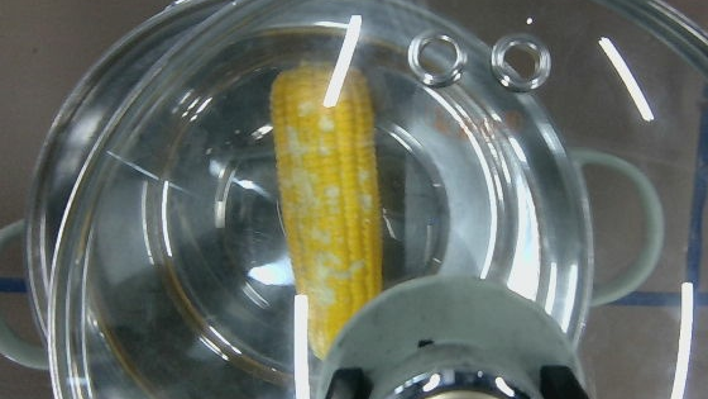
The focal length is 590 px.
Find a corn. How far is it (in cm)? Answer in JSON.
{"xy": [324, 143], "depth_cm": 27.6}
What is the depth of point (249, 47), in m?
0.212
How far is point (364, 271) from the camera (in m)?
0.295
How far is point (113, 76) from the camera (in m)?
0.239
